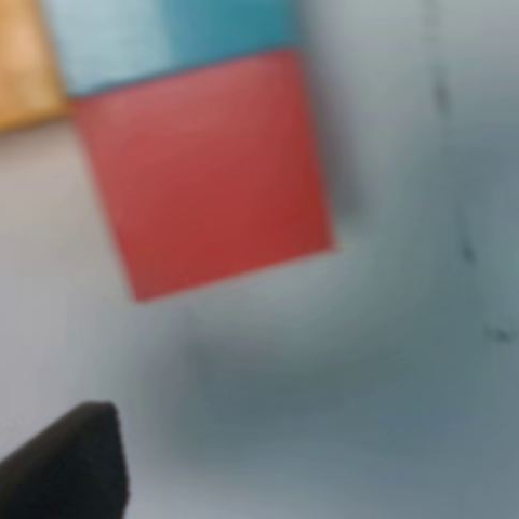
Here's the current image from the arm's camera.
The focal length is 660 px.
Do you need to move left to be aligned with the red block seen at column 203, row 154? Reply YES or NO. YES
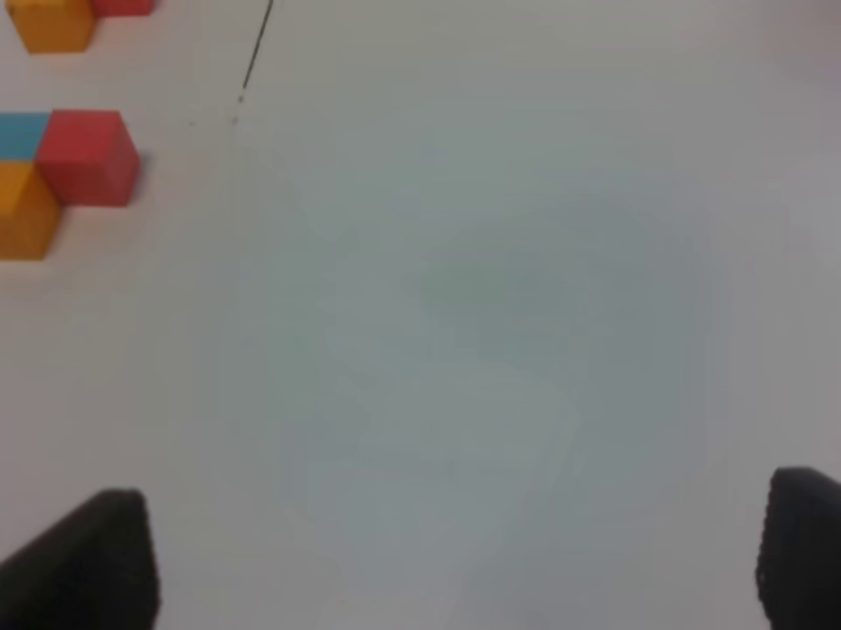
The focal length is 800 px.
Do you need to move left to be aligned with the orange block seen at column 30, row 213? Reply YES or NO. YES
